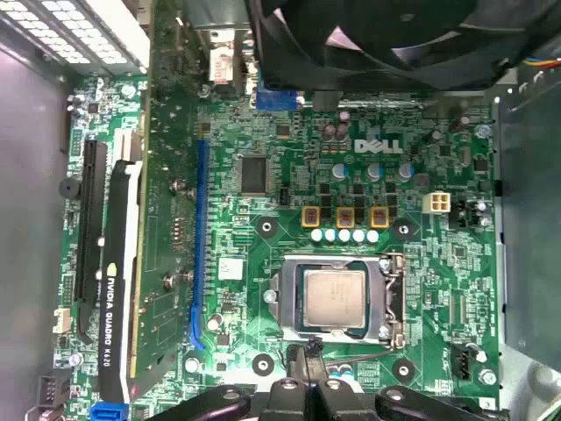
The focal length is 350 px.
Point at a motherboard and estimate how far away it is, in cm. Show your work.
Position in the image: (240, 228)
Opposite edges: (65, 212), (494, 206)
Size in pixels = √((494 - 65)² + (212 - 206)²) = 429 px
True size ≈ 24.3 cm
Depth = focal length × true size / size in pixels = 350 × 24.3 / 429 = 19.8 cm
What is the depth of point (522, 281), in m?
0.179
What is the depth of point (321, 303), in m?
0.181
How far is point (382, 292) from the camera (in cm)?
18.1
